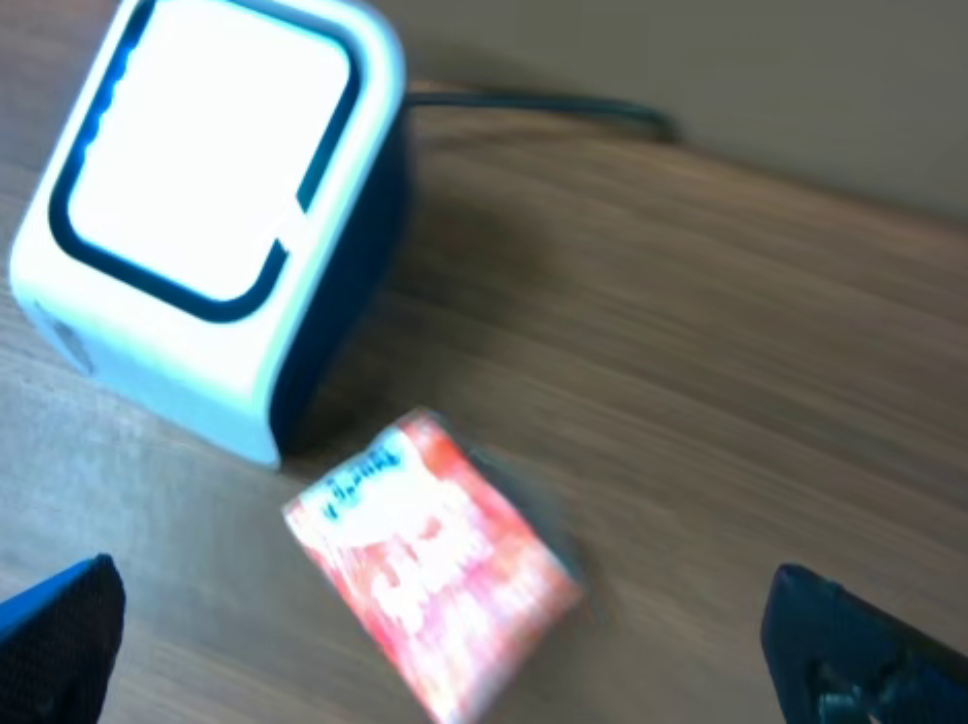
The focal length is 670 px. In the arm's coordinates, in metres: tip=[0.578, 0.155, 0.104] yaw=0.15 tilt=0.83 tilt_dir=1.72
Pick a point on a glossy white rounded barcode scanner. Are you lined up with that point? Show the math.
Glossy white rounded barcode scanner: at (215, 209)
Going straight down, the gripper lands at: (442, 617)
Gap right in the image ~ -0.059 m
Gap up in the image ~ 0.095 m
Image right, in the arm's axes = (cos(yaw), sin(yaw)) = (cos(0.15), sin(0.15)) = (0.989, 0.149)
Image up, in the arm's axes = (-sin(yaw), cos(yaw)) = (-0.149, 0.989)
Move = gap right * image right + gap up * image up = -0.059 * (0.989, 0.149) + 0.095 * (-0.149, 0.989) = (-0.073, 0.085) m
Target = tip + move = (0.578, 0.155) + (-0.073, 0.085) = (0.505, 0.240) m
Length of the move = sqrt((-0.073)**2 + 0.085**2) = 0.112 m
Lined up (within 0.02 m)? 0.112 >= 0.02, so no
